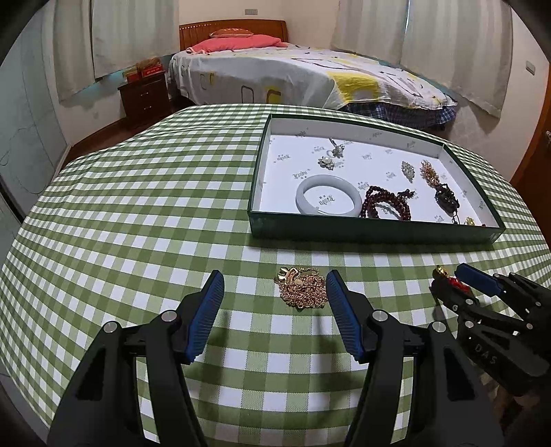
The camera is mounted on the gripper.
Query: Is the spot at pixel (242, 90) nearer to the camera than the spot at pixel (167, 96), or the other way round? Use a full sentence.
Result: Checking the spot at pixel (167, 96) against the spot at pixel (242, 90), the one with less depth is the spot at pixel (242, 90).
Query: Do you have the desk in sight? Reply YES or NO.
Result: YES
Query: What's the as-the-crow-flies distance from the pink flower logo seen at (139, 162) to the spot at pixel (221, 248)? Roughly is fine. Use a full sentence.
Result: I don't see the pink flower logo anywhere in the frame.
